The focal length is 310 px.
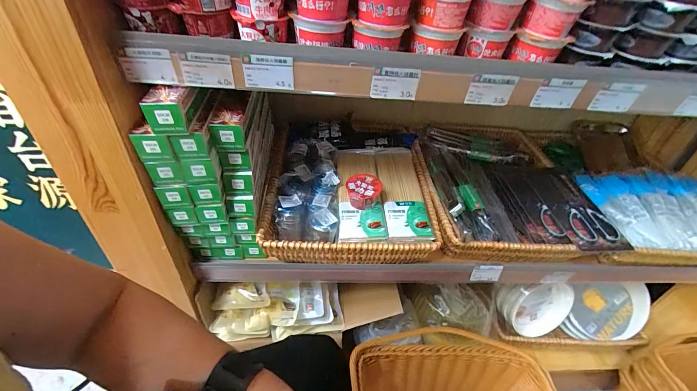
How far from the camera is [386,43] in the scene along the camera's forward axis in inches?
14.48

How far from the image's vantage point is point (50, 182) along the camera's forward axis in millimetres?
463

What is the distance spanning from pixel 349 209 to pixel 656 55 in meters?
0.490

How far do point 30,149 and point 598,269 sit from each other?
1021 millimetres

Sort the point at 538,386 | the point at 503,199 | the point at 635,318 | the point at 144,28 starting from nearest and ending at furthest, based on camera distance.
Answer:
the point at 144,28
the point at 538,386
the point at 503,199
the point at 635,318

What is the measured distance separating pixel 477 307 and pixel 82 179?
0.845 m

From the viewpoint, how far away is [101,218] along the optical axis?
45.4cm

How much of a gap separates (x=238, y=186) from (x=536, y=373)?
1.973 ft

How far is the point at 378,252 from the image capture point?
1.882 feet

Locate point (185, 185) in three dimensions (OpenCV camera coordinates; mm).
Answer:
(-236, -14, 451)

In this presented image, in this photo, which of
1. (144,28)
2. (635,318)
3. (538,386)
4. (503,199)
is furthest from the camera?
(635,318)

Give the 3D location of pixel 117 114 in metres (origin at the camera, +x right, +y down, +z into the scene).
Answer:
(-0.274, -0.096, 0.368)

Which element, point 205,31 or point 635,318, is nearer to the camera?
point 205,31

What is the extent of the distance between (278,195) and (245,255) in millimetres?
141

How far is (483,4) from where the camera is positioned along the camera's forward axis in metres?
0.366

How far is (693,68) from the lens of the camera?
0.410 m

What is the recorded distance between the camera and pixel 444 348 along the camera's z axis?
55.6cm

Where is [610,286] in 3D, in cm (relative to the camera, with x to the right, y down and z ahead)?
(78.2, 27.3, 92.5)

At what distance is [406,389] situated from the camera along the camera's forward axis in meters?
0.598

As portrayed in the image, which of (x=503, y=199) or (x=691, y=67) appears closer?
(x=691, y=67)

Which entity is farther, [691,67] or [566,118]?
[566,118]

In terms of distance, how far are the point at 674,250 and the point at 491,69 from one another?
1.883 feet

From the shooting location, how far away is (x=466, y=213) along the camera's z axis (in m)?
0.645
